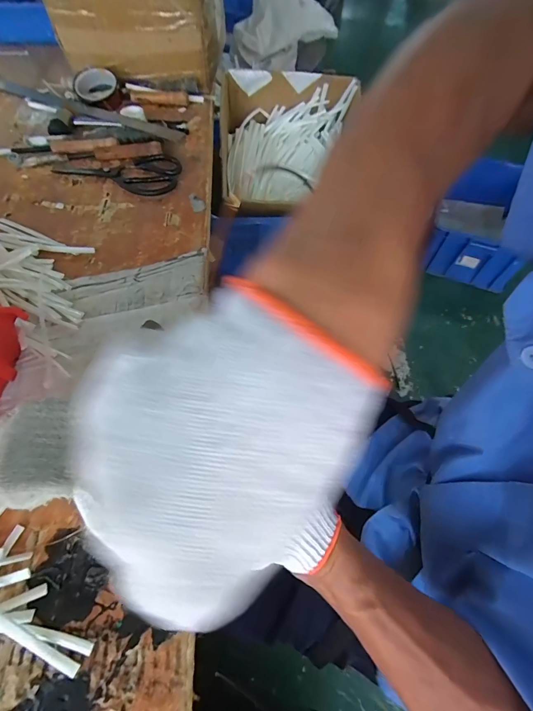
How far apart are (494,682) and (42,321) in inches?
22.59

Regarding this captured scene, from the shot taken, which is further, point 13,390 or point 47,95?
point 47,95

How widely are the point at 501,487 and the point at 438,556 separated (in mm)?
106

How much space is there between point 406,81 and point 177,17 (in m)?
0.87

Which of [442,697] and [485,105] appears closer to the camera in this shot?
[485,105]

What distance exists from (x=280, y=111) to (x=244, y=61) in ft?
5.77

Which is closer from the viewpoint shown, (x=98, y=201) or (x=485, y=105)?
(x=485, y=105)

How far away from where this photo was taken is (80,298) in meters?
0.46

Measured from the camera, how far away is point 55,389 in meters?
0.38

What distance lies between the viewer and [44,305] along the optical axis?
44.1cm

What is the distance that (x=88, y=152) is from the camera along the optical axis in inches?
25.25

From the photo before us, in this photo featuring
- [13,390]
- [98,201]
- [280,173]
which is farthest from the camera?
[280,173]

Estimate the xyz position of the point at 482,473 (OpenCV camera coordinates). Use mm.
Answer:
(202, 110, 304)

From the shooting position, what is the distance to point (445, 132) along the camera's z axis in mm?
193

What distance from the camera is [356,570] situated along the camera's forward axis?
0.772 ft

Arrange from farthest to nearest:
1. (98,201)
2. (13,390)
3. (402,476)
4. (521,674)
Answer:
(98,201) → (402,476) → (13,390) → (521,674)

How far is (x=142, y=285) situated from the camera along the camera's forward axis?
1.560ft

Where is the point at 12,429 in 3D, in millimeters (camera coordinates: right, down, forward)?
(-200, 58, 255)

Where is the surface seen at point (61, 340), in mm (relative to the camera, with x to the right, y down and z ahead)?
(-266, -19, 422)

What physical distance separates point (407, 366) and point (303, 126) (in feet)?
3.09

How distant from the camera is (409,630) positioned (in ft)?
0.76

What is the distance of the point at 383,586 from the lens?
9.63 inches

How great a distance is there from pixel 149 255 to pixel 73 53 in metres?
0.68
